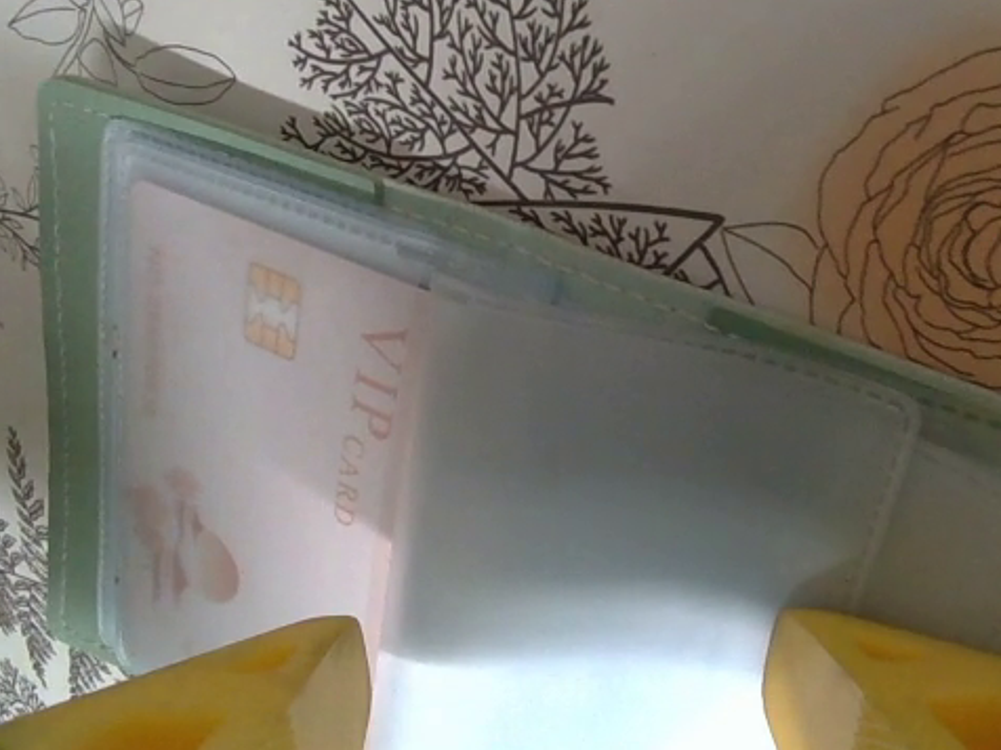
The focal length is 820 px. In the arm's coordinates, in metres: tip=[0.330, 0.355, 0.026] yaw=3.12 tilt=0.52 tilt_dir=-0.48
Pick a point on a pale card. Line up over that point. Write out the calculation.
Pale card: pixel (287, 423)
Going straight down, the gripper lands at: (606, 613)
Error right in the picture: about -0.046 m
Error up in the picture: about 0.019 m
Picture right, in the arm's axes = (cos(yaw), sin(yaw)) = (cos(3.12), sin(3.12)) = (-1.000, 0.022)
Picture up, in the arm's axes = (-sin(yaw), cos(yaw)) = (-0.022, -1.000)
Move = error right * picture right + error up * picture up = -0.046 * (-1.000, 0.022) + 0.019 * (-0.022, -1.000) = (0.046, -0.020) m
Goal = tip + move = (0.330, 0.355) + (0.046, -0.020) = (0.376, 0.335) m
Distance to move = sqrt(0.046^2 + (-0.020)^2) = 0.050 m
Lined up before moving (within 0.02 m)? 0.050 >= 0.02, so no
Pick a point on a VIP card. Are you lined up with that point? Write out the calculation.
VIP card: pixel (247, 444)
Going straight down, the gripper lands at: (606, 613)
Error right in the picture: about -0.055 m
Error up in the picture: about 0.015 m
Picture right, in the arm's axes = (cos(yaw), sin(yaw)) = (cos(3.12), sin(3.12)) = (-1.000, 0.022)
Picture up, in the arm's axes = (-sin(yaw), cos(yaw)) = (-0.022, -1.000)
Move = error right * picture right + error up * picture up = -0.055 * (-1.000, 0.022) + 0.015 * (-0.022, -1.000) = (0.055, -0.016) m
Goal = tip + move = (0.330, 0.355) + (0.055, -0.016) = (0.385, 0.339) m
Distance to move = sqrt(0.055^2 + (-0.016)^2) = 0.057 m
Lined up (within 0.02 m)? 0.057 >= 0.02, so no
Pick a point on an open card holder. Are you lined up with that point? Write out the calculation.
Open card holder: pixel (78, 362)
Going straight down, the gripper lands at: (606, 613)
Error right in the picture: about -0.092 m
Error up in the picture: about 0.024 m
Picture right, in the arm's axes = (cos(yaw), sin(yaw)) = (cos(3.12), sin(3.12)) = (-1.000, 0.022)
Picture up, in the arm's axes = (-sin(yaw), cos(yaw)) = (-0.022, -1.000)
Move = error right * picture right + error up * picture up = -0.092 * (-1.000, 0.022) + 0.024 * (-0.022, -1.000) = (0.091, -0.026) m
Goal = tip + move = (0.330, 0.355) + (0.091, -0.026) = (0.421, 0.329) m
Distance to move = sqrt(0.091^2 + (-0.026)^2) = 0.095 m
Lined up (within 0.02 m)? 0.095 >= 0.02, so no
